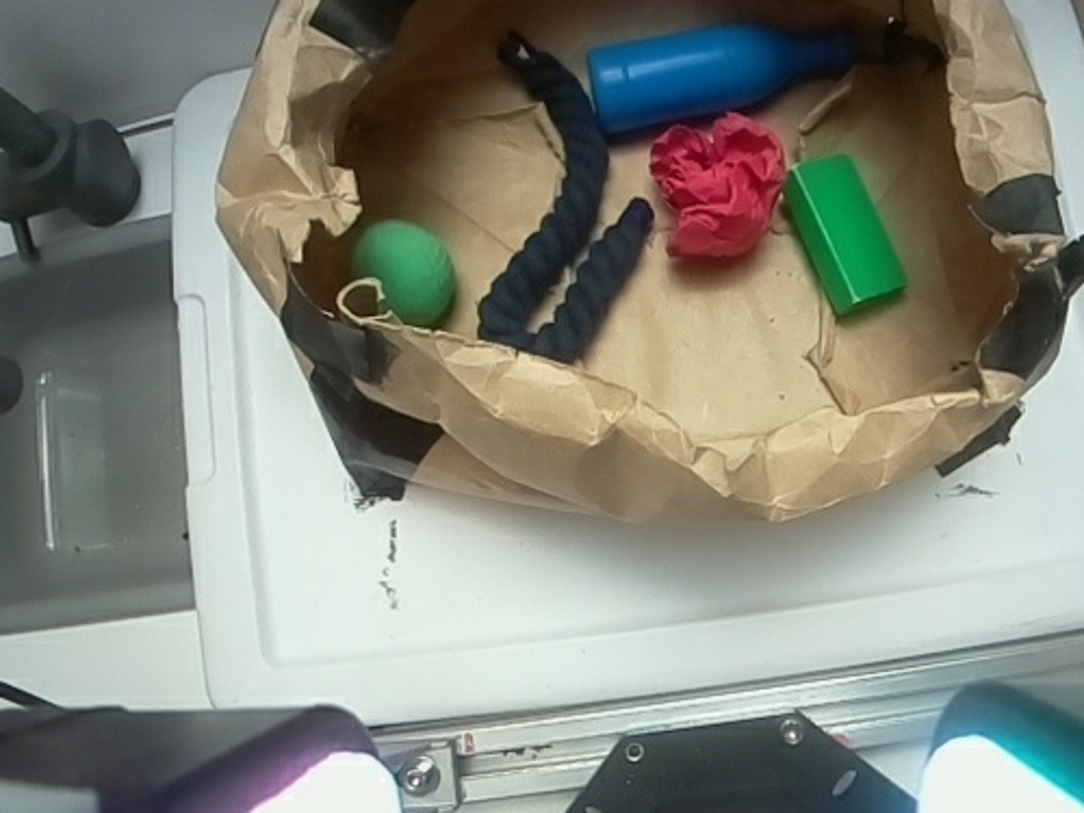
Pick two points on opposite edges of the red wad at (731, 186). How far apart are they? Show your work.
Real size ≈ 4.7 cm
Edge pixels: (662, 202), (784, 175)
Apparent size = √((784 − 662)² + (202 − 175)²) = 125 px
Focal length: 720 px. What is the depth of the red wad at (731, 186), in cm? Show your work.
Depth = focal length × real size / apparent size = 720 × 4.7 / 125 = 27.1 cm
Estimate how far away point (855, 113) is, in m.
0.299
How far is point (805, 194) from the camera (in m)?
0.280
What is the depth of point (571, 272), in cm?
29.5
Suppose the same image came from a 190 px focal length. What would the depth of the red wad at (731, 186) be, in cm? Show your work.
Depth = focal length × real size / apparent size = 190 × 4.7 / 125 = 7.1 cm
